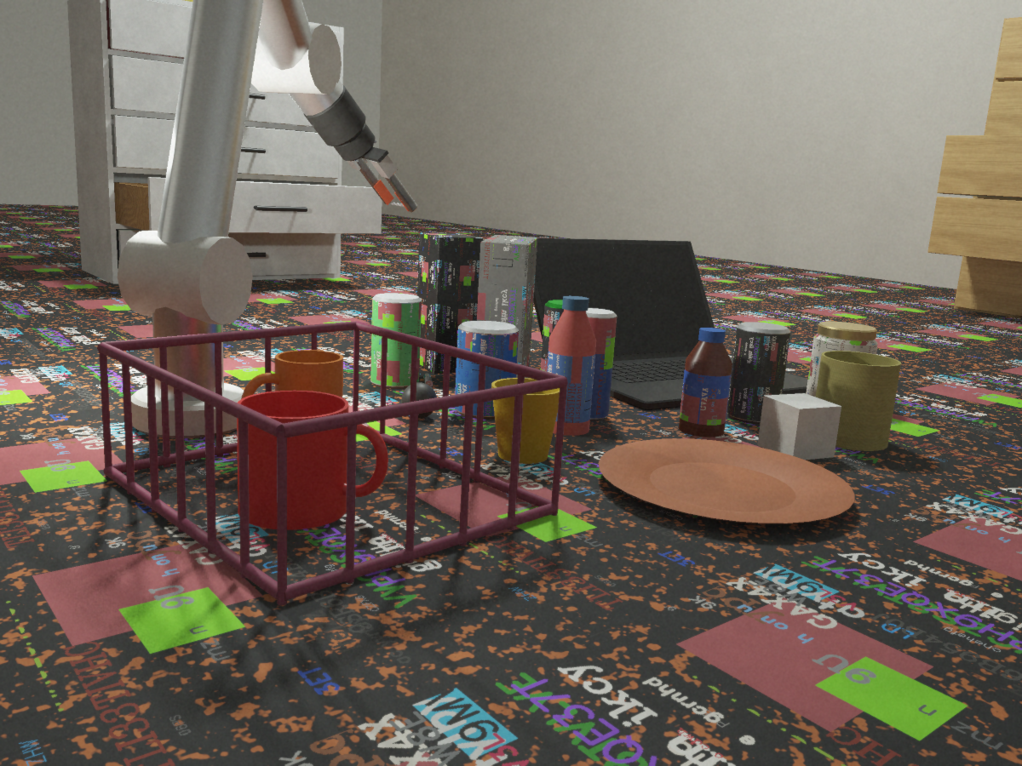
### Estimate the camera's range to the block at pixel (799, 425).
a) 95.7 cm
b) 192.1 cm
a

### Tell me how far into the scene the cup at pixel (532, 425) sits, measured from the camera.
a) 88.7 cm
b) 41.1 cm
a

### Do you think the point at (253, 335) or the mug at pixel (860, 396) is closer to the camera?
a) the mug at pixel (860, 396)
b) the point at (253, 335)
b

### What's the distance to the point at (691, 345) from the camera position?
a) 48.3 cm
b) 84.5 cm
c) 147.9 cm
c

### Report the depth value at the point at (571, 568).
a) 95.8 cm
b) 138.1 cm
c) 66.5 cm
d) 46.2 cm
c

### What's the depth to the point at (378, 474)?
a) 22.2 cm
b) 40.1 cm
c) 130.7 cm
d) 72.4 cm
d

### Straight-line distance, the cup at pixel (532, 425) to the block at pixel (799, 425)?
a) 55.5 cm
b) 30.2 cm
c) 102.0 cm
b

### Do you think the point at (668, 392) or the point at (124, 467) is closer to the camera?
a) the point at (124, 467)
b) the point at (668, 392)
a

